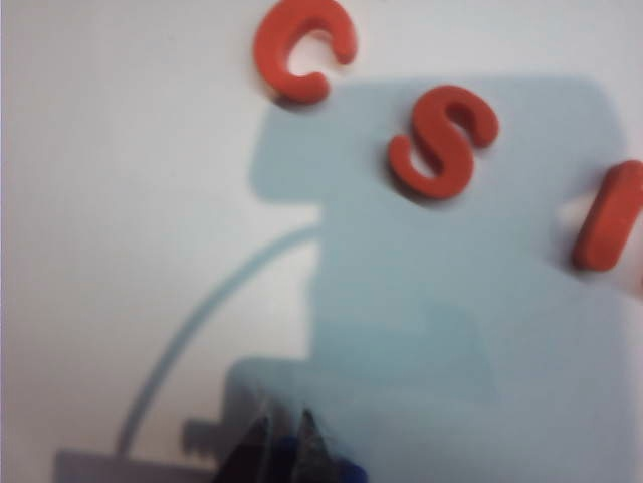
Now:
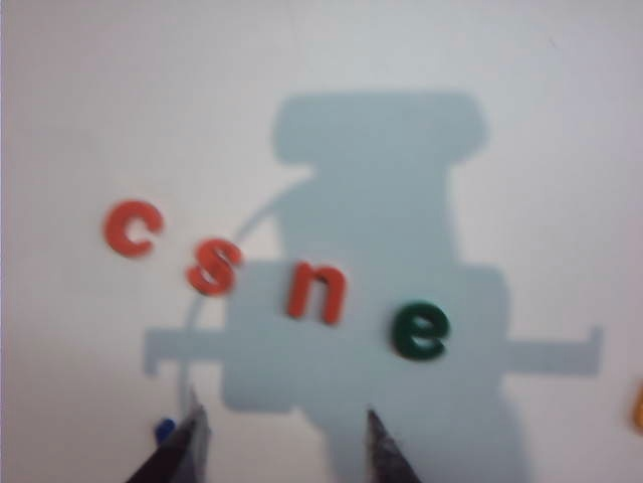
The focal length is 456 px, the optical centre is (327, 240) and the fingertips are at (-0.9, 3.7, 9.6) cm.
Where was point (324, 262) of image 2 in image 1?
out of view
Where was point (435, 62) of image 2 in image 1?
out of view
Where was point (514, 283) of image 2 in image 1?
out of view
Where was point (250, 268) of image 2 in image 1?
[503, 155]
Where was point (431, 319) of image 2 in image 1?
out of view
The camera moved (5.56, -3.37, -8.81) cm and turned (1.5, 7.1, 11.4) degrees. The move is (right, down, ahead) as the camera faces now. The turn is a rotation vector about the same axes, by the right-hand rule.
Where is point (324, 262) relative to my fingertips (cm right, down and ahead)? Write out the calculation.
Match in image 1: out of view, so can't triangulate
Estimated depth ≈ 19.2 cm
Right of the camera = (x − centre x) × depth / focal length = (324 − 327) × 19.2 / 456 = -0.1 cm
Down from the camera = (y − centre y) × depth / focal length = (262 − 240) × 19.2 / 456 = 0.9 cm
From the fingertips = (right, down, depth) − fingertips = (-0.1, 0.9, 19.2) − (-0.9, 3.7, 9.6) = (0.8, -2.8, 9.6) cm
Would the fingertips close on that exact spot? no
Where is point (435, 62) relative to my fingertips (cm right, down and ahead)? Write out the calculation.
Match in image 1: out of view, so can't triangulate
Estimated depth ≈ 18.7 cm
Right of the camera = (x − centre x) × depth / focal length = (435 − 327) × 18.7 / 456 = 4.4 cm
Down from the camera = (y − centre y) × depth / focal length = (62 − 240) × 18.7 / 456 = -7.3 cm
From the fingertips = (right, down, depth) − fingertips = (4.4, -7.3, 18.7) − (-0.9, 3.7, 9.6) = (5.3, -11.0, 9.1) cm
Would the fingertips close on that exact spot? no
